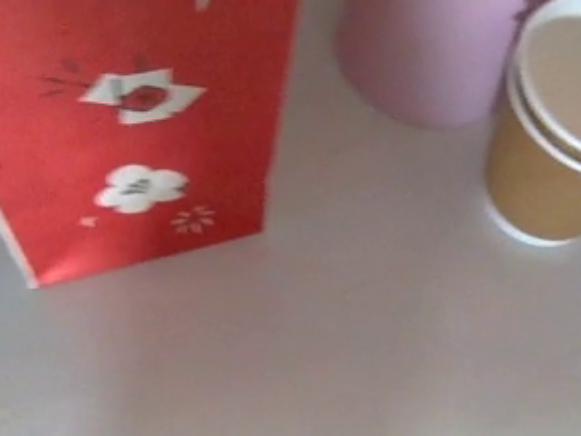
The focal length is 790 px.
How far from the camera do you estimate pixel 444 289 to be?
37.7 cm

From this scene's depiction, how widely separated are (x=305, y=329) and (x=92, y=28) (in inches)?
7.16

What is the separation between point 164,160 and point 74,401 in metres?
0.116

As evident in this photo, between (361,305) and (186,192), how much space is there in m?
0.100

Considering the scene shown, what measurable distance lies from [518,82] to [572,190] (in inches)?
2.04

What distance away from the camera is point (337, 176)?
1.318 feet

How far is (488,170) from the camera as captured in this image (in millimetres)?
385

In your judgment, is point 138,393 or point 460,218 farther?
point 460,218

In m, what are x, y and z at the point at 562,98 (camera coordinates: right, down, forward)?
(0.108, -0.047, 0.306)

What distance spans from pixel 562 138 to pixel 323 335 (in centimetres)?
14.0

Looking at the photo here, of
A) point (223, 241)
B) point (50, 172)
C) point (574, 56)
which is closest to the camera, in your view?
point (50, 172)

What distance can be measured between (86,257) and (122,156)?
0.251 ft

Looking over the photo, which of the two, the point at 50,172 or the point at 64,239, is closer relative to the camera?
the point at 50,172

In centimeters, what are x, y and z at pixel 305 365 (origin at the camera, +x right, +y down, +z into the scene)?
(0.7, 6.7, 35.5)

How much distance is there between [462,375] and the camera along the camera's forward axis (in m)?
0.357

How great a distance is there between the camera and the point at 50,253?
0.342 m

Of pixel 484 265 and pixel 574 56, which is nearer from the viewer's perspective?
pixel 574 56

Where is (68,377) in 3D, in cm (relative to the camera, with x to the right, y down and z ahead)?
(-9.6, 7.0, 34.7)

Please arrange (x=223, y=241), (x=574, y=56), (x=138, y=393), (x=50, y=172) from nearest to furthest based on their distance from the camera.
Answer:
(x=50, y=172)
(x=574, y=56)
(x=138, y=393)
(x=223, y=241)

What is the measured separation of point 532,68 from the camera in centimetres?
31.2

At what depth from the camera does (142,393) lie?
345 millimetres

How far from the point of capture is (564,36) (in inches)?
12.70

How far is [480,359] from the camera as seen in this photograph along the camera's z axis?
361 millimetres
